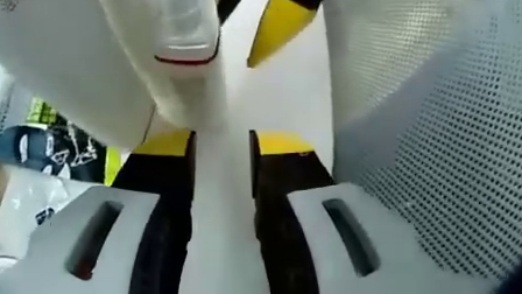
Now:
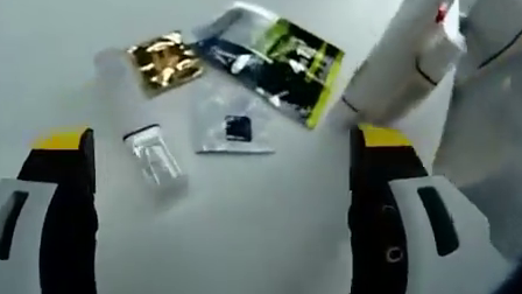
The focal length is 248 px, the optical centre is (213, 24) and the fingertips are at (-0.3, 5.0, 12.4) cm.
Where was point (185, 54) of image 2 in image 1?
out of view
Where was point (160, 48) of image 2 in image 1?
out of view
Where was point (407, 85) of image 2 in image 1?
[170, 80]
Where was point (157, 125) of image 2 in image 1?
[1, 255]
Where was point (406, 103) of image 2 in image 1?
[197, 93]
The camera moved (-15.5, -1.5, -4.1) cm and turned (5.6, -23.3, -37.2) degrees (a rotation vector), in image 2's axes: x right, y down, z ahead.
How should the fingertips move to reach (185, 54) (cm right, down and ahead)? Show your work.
Same point in image 1: out of view, so can't triangulate
Depth ≈ 24.1 cm
Right of the camera = (x - centre x) · depth / focal length = (185 - 213) · 24.1 / 248 = -2.7 cm
Down from the camera = (y - centre y) · depth / focal length = (54 - 24) · 24.1 / 248 = 2.9 cm
Offset = (right, down, depth) - fingertips = (-2.7, 2.9, 24.1) - (-0.3, 5.0, 12.4) = (-2.4, -2.1, 11.7) cm
If I closed now, would that point be between the fingertips? no
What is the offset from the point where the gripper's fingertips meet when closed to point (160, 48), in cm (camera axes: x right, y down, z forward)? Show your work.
Same point in image 1: out of view, so can't triangulate
Depth ≈ 24.3 cm
Right of the camera = (x - centre x) · depth / focal length = (160 - 213) · 24.3 / 248 = -5.2 cm
Down from the camera = (y - centre y) · depth / focal length = (48 - 24) · 24.3 / 248 = 2.4 cm
Offset = (right, down, depth) - fingertips = (-5.2, 2.4, 24.3) - (-0.3, 5.0, 12.4) = (-4.9, -2.6, 11.9) cm
If I closed now, would that point be between the fingertips? no
